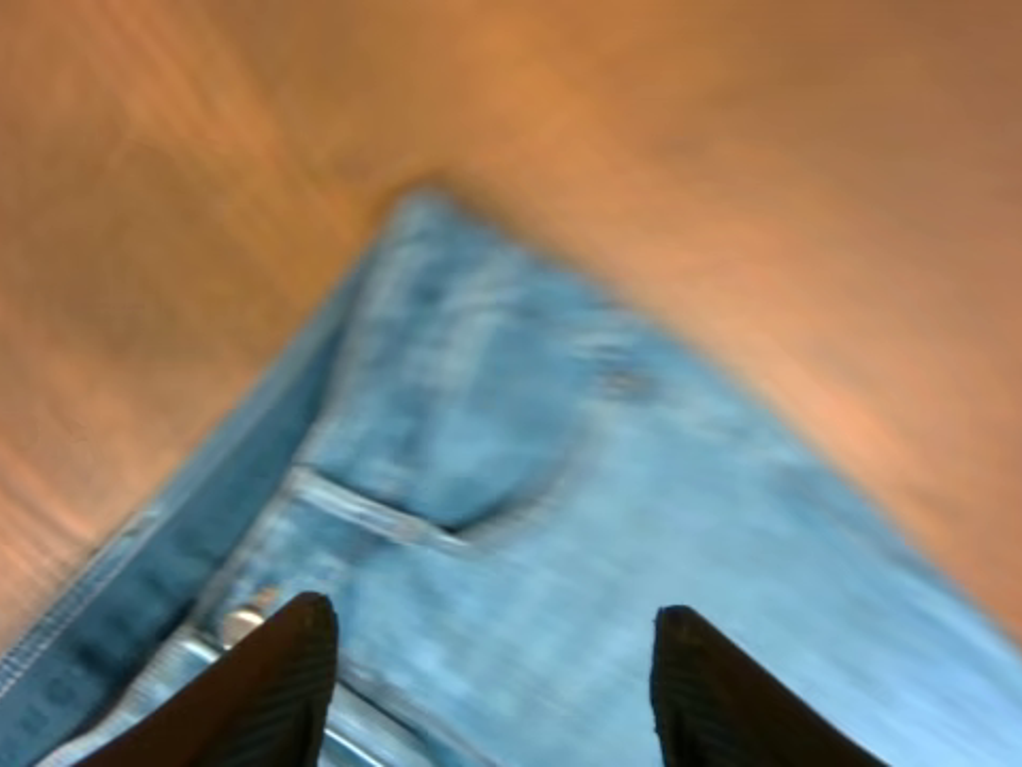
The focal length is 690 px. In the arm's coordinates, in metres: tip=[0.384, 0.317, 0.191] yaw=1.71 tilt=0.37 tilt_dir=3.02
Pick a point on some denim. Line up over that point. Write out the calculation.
Denim: at (488, 467)
Where the gripper would land: (449, 417)
Offset right in the picture ≈ 0.016 m
Offset up in the picture ≈ -0.021 m
Picture right, in the arm's axes = (cos(yaw), sin(yaw)) = (cos(1.71), sin(1.71)) = (-0.139, 0.990)
Picture up, in the arm's axes = (-sin(yaw), cos(yaw)) = (-0.990, -0.139)
Move = offset right * picture right + offset up * picture up = 0.016 * (-0.139, 0.990) + (-0.021) * (-0.990, -0.139) = (0.019, 0.019) m
Goal = tip + move = (0.384, 0.317) + (0.019, 0.019) = (0.403, 0.336) m
Length of the move = sqrt(0.019^2 + 0.019^2) = 0.027 m
Lined up already (within 0.02 m)? 0.027 >= 0.02, so no
